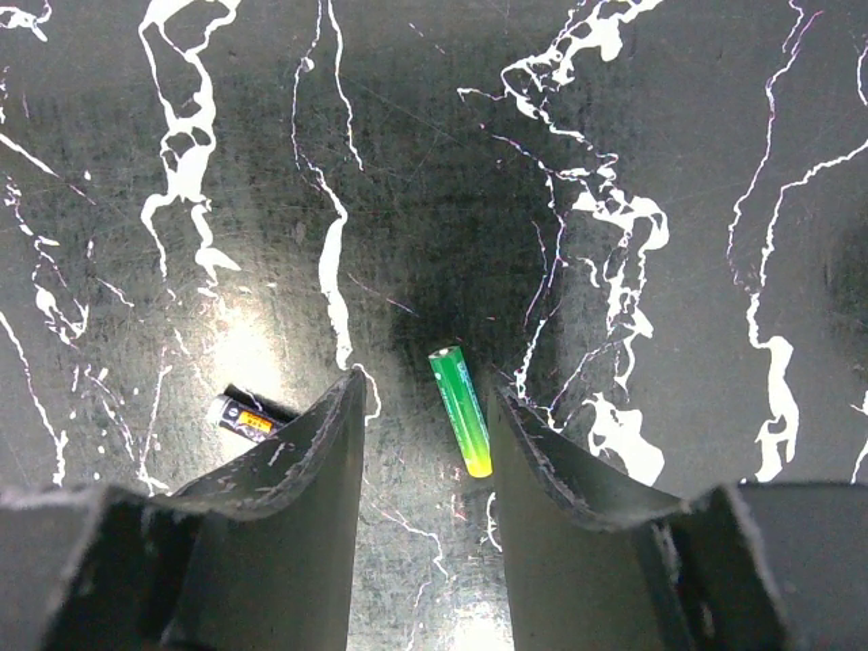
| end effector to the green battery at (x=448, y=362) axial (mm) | 17 |
